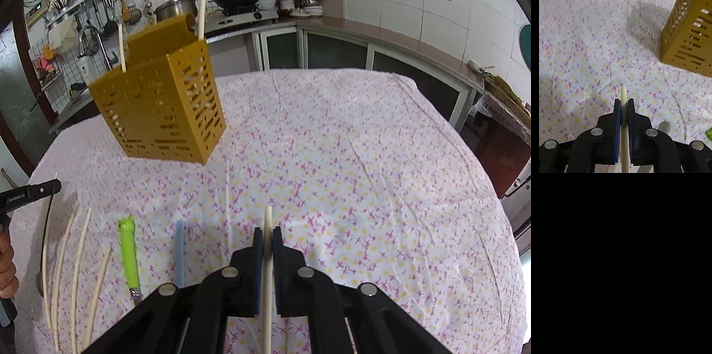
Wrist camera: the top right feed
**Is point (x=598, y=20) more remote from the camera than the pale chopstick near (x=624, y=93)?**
Yes

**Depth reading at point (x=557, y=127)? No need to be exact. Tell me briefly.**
The depth is 15cm.

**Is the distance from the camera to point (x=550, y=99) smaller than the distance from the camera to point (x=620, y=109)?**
No

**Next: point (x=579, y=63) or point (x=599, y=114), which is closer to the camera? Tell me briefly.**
The closer one is point (x=599, y=114).

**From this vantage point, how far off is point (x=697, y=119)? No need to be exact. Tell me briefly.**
Close to 19cm.

